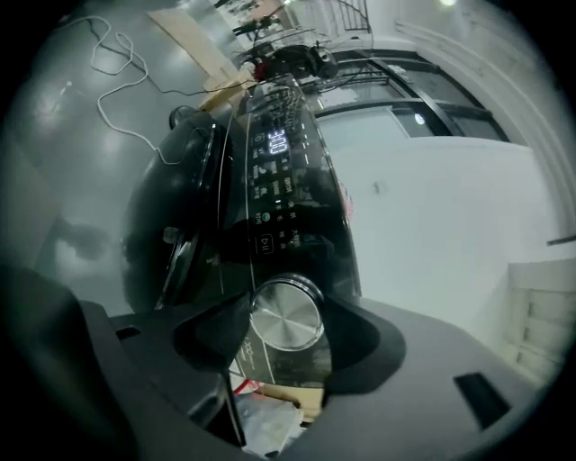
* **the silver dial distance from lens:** 0.095 m
